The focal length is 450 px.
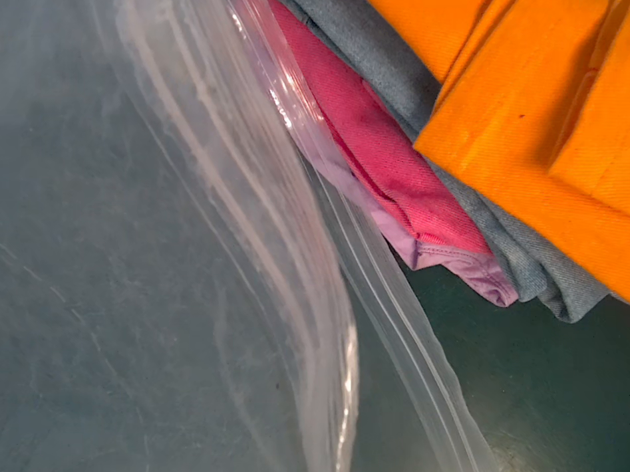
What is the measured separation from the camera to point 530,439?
268 mm

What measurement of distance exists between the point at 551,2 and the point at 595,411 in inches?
9.02

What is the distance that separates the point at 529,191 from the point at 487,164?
0.02 metres

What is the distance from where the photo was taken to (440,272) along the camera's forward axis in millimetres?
280

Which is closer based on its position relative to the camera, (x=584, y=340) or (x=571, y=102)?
(x=571, y=102)

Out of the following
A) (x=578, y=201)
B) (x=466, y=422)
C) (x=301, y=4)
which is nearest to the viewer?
(x=578, y=201)

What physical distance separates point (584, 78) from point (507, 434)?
0.20 m

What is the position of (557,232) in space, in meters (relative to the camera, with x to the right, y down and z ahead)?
(0.105, -0.001, 0.188)

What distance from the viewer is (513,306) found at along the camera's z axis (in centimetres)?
28.2

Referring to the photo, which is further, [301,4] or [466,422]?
[466,422]

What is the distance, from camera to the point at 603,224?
18.5cm

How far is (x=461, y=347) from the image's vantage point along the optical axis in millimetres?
275

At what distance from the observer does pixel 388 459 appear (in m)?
0.26

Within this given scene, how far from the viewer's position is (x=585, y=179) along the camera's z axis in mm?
177

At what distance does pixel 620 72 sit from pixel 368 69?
10.8 cm

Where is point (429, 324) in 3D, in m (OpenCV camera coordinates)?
(0.072, 0.052, 0.274)

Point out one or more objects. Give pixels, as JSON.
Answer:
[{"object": "bag", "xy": [10, 183]}, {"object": "ridged zip strip", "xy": [428, 391]}]

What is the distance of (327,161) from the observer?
0.26m
